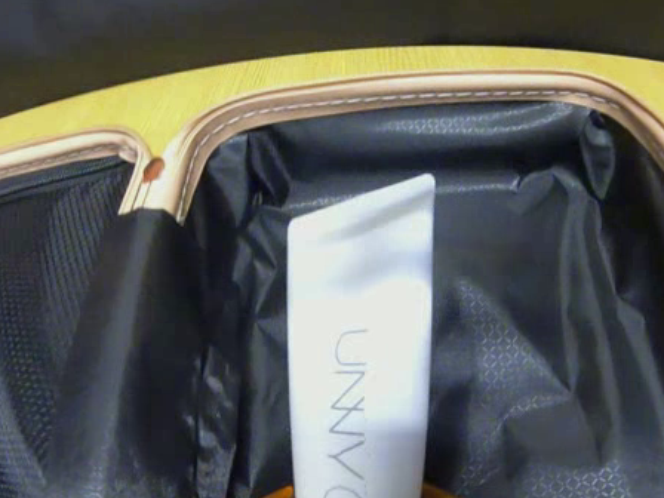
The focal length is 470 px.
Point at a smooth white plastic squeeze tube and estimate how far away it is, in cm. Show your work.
Position in the image: (360, 392)
Edges: (291, 423), (428, 426)
Size in pixels = sqrt((428 - 291)^2 + (426 - 423)^2) = 137 px
True size ≈ 3.1 cm
Distance from the camera = focal length * true size / size in pixels = 470 * 3.1 / 137 = 10.6 cm
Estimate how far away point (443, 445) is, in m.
0.174
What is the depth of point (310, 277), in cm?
10.0
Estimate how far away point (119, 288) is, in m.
0.143
